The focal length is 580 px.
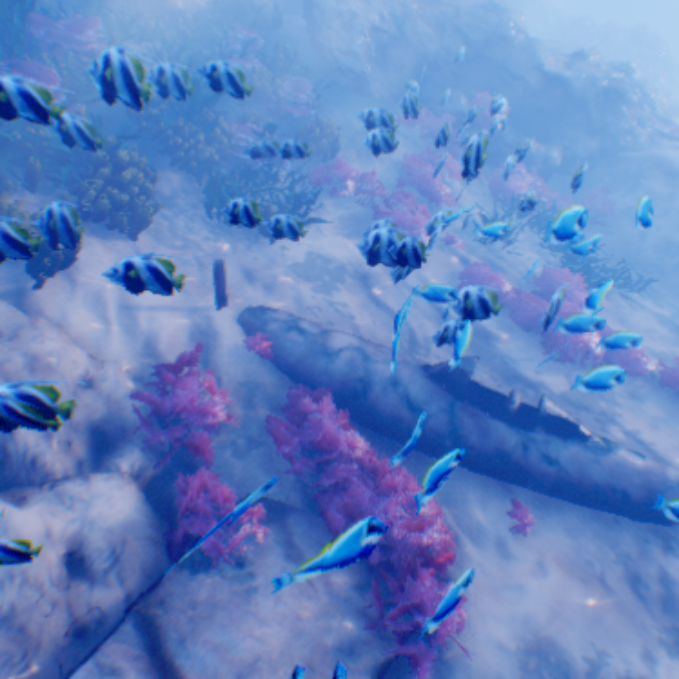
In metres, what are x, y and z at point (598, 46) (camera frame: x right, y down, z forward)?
(16.44, -18.61, 33.26)

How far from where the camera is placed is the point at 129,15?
48.1 ft

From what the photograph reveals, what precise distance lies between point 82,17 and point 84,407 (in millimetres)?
8664

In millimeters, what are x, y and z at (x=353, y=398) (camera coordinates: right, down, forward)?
(243, 807, 8650)

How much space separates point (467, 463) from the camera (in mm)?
8334

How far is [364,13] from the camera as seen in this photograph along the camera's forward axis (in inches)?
652

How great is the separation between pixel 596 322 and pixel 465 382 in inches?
79.3

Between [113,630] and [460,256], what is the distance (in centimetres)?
1000

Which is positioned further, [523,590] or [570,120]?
[570,120]

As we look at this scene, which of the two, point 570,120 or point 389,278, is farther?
point 570,120

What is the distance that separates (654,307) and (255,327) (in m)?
10.6

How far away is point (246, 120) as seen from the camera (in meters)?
13.1

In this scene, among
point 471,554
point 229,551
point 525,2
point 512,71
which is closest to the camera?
point 229,551

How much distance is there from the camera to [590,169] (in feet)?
59.5

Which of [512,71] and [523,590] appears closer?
[523,590]

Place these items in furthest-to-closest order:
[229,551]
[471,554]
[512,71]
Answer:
[512,71] > [471,554] > [229,551]

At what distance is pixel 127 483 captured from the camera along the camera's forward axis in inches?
272

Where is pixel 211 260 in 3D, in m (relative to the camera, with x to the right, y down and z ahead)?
(-2.22, -1.46, 10.52)

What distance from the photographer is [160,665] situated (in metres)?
5.48

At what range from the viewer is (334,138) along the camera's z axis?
13.9 m

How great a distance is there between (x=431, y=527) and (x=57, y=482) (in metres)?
4.18

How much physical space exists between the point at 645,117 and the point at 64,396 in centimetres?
2063

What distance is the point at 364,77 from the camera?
16411 millimetres
